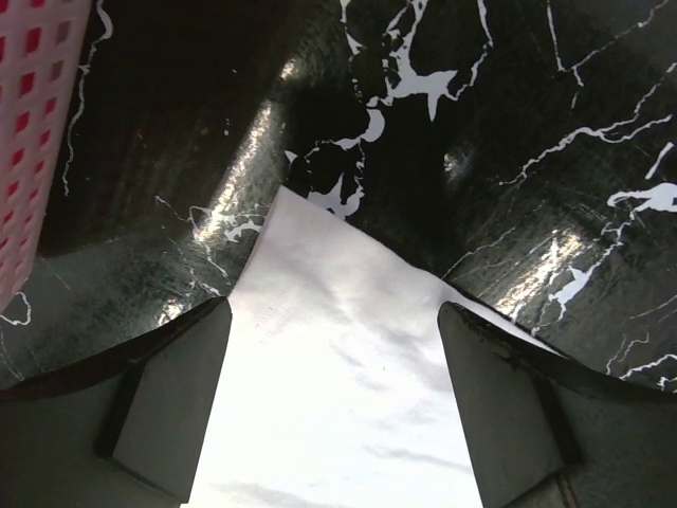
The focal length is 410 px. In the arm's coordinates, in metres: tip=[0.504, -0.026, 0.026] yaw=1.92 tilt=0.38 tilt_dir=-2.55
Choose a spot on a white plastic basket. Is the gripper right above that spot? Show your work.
White plastic basket: at (40, 31)
Spot straight below the gripper: (338, 293)
Gap right in the picture ≈ -0.071 m
Gap up in the picture ≈ 0.089 m
Picture right, in the arm's axes = (cos(yaw), sin(yaw)) = (cos(1.92), sin(1.92)) = (-0.342, 0.940)
Picture up, in the arm's axes = (-sin(yaw), cos(yaw)) = (-0.940, -0.342)
Move = gap right × picture right + gap up × picture up = -0.071 × (-0.342, 0.940) + 0.089 × (-0.940, -0.342) = (-0.059, -0.097) m
Target = tip + move = (0.504, -0.026) + (-0.059, -0.097) = (0.445, -0.123) m
Distance to move = √((-0.059)² + (-0.097)²) = 0.114 m
Lined up (within 0.02 m)? 0.114 ≥ 0.02, so no
